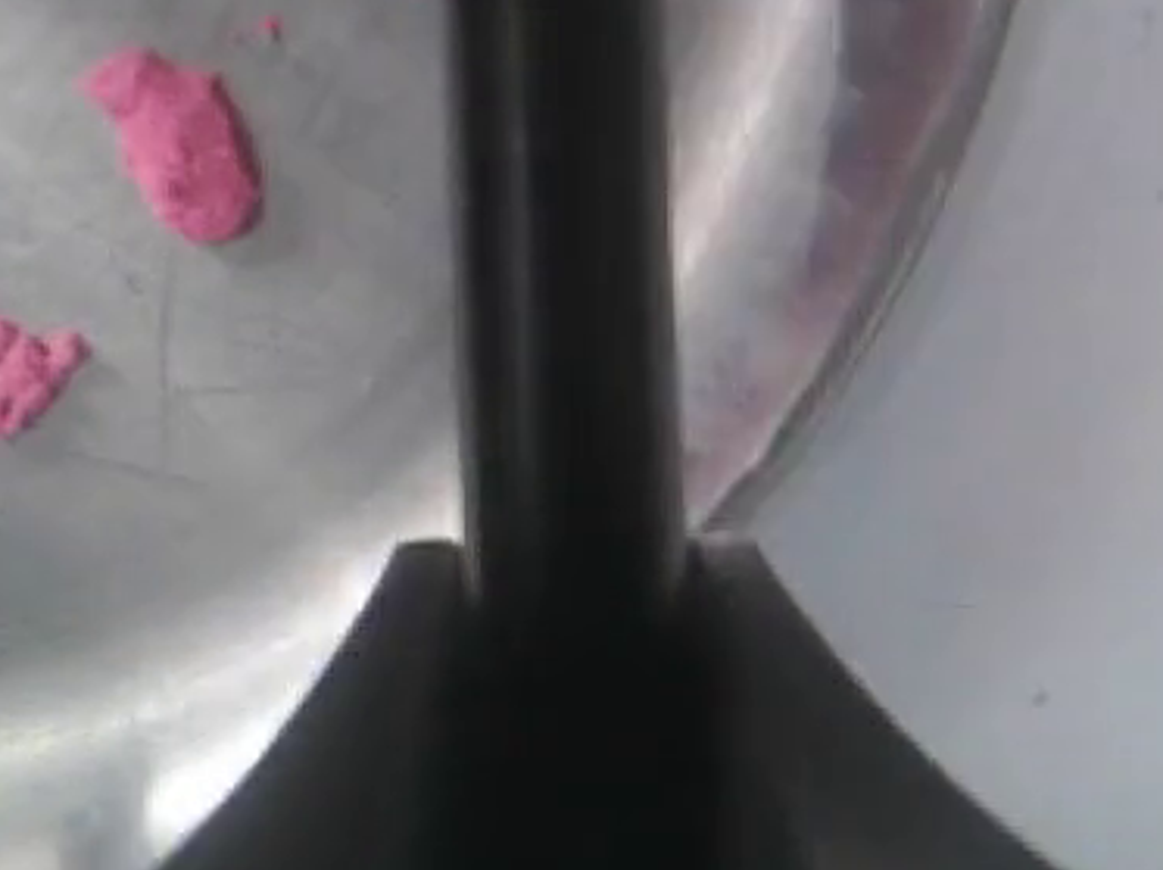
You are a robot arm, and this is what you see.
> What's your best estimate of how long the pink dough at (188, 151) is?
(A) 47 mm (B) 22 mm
B
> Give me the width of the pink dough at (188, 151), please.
13 mm
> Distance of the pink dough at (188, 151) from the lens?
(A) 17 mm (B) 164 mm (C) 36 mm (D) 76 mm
B
